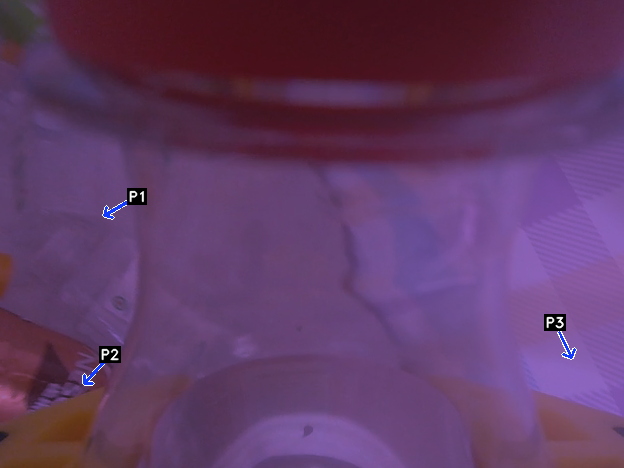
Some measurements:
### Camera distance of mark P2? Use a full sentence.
Mark P2 has a depth from the camera of 3.3 in.

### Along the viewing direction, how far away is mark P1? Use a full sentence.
Mark P1 appears at a camera distance of 12.2 in.

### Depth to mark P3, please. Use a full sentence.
Measured from the camera, mark P3 is 24.1 in away.

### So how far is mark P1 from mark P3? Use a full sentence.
The distance from mark P1 to mark P3 is 26.5 in.

